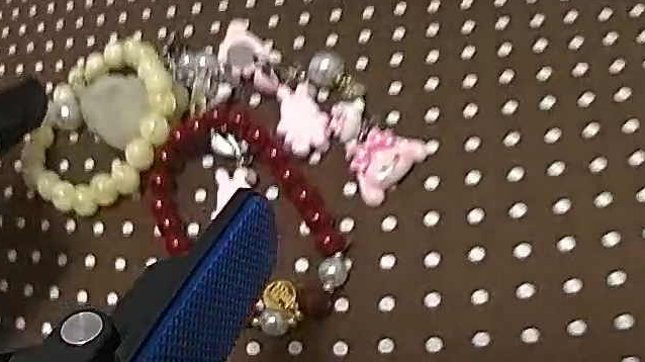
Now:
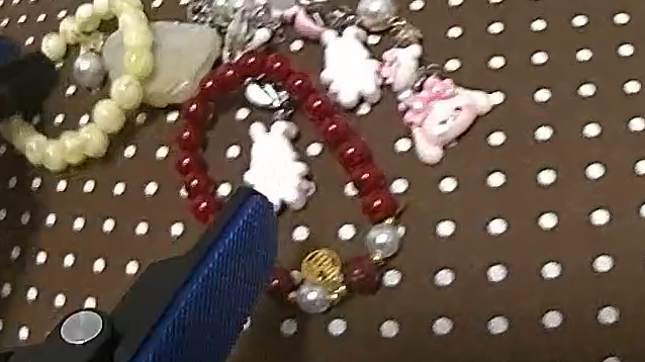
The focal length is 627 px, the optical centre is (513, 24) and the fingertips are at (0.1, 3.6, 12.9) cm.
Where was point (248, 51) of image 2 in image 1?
[212, 105]
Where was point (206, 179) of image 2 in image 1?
[177, 219]
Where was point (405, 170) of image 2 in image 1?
[352, 211]
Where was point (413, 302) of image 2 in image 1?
[360, 326]
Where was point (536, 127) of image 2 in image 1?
[466, 173]
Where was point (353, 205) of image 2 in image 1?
[307, 242]
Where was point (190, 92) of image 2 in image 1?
[161, 141]
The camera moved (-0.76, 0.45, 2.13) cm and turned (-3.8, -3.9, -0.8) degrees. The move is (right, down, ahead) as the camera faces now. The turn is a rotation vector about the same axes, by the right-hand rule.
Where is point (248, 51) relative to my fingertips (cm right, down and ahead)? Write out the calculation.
Match in image 1: (212, 105)
Lens distortion: too large to triangulate
Depth ≈ 16.8 cm
Right of the camera ≈ -7.6 cm
Down from the camera ≈ 0.8 cm
Offset = (right, down, depth) − fingertips = (-7.6, 0.8, 16.8) − (0.1, 3.6, 12.9) = (-7.7, -2.8, 3.9) cm
Between the fingers? no
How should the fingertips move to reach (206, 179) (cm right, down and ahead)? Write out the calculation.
Match in image 1: (177, 219)
Lens distortion: too large to triangulate
Depth ≈ 14.7 cm
Right of the camera ≈ -8.1 cm
Down from the camera ≈ 4.1 cm
Offset = (right, down, depth) − fingertips = (-8.1, 4.1, 14.7) − (0.1, 3.6, 12.9) = (-8.2, 0.5, 1.8) cm
Between the fingers? no
